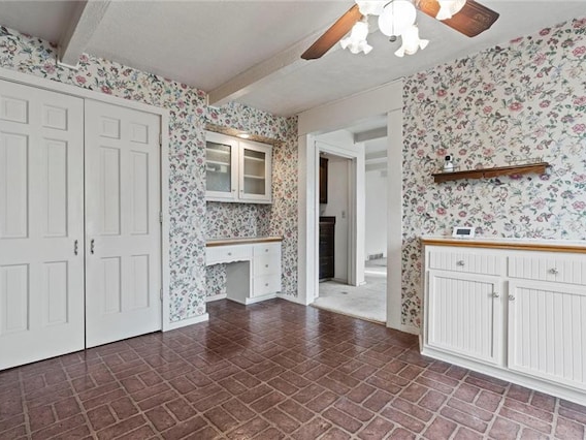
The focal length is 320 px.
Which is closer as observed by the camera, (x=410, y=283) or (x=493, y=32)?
(x=493, y=32)

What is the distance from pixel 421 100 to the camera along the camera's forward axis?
3.06 metres

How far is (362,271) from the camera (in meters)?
5.38

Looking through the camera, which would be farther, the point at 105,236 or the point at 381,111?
the point at 381,111

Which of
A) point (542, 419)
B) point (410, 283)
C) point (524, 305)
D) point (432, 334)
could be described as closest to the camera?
point (542, 419)

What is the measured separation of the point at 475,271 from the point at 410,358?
0.87m

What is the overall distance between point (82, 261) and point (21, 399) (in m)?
1.05

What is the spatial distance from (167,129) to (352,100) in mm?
2028

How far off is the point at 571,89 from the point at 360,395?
102 inches

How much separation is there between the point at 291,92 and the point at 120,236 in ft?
7.56

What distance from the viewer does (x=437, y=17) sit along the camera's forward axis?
1.42 m

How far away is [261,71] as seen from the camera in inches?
110

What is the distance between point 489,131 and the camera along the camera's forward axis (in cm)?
266

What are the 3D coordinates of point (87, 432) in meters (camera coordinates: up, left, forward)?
(-1.13, 1.10, 1.67)

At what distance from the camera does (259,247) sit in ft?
13.8

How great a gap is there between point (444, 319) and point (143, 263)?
2.72 metres

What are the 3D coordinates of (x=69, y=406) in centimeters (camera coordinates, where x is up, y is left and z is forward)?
(-113, 136, 189)

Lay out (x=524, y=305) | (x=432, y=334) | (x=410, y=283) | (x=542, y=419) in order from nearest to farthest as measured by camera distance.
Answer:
(x=542, y=419), (x=524, y=305), (x=432, y=334), (x=410, y=283)

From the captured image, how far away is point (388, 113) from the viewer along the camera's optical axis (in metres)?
3.30

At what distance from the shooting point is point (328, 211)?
5.79 metres

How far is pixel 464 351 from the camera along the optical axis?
7.97ft

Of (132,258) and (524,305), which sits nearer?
(524,305)

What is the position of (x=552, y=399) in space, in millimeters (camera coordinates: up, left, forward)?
(-1137, -1645, 2048)
